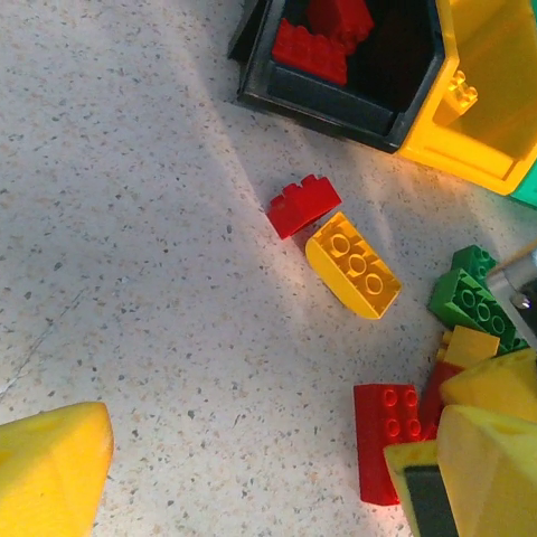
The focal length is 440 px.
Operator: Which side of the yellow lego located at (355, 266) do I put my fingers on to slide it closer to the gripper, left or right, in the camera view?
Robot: right
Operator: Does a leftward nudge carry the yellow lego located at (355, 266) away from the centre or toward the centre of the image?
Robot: toward the centre
